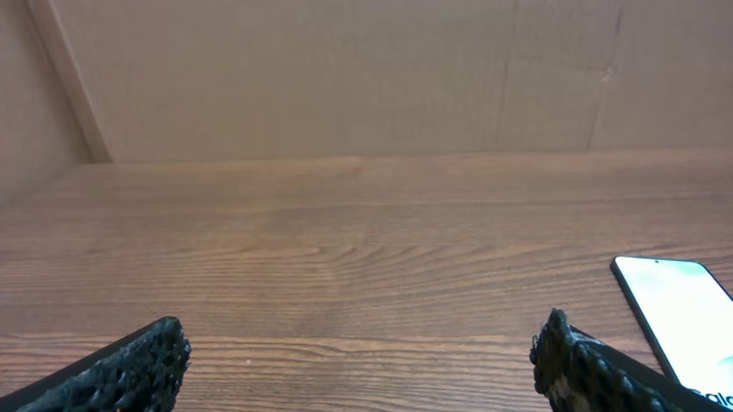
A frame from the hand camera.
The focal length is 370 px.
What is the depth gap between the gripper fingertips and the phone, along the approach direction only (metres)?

0.167 m.

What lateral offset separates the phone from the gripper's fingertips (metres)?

0.258 m to the right.

